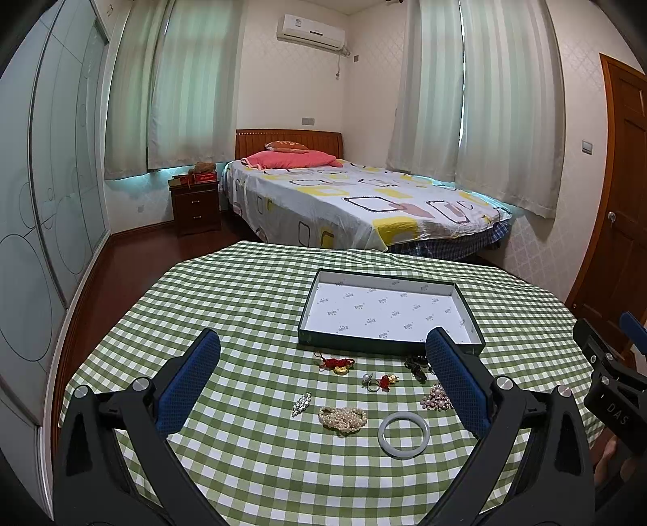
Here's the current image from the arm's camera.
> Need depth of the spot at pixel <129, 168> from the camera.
167.7 cm
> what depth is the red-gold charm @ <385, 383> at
32.6 cm
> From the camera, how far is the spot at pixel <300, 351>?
39.0 cm
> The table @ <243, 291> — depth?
52.9 cm
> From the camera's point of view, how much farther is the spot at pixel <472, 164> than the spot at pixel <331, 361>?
126.0 cm
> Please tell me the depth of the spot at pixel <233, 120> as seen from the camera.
207.4 cm
